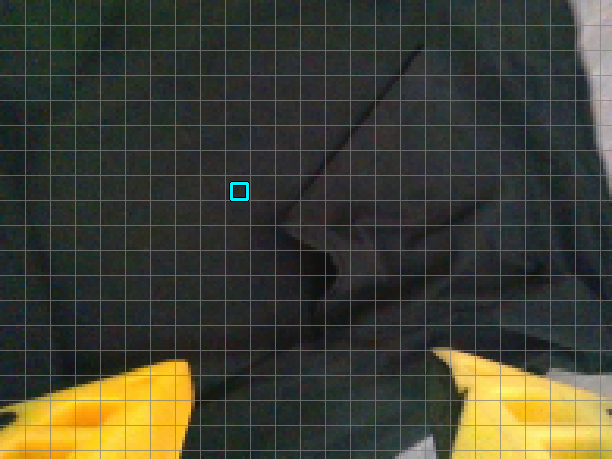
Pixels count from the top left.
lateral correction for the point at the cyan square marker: Left.
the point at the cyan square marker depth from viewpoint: 202 mm.
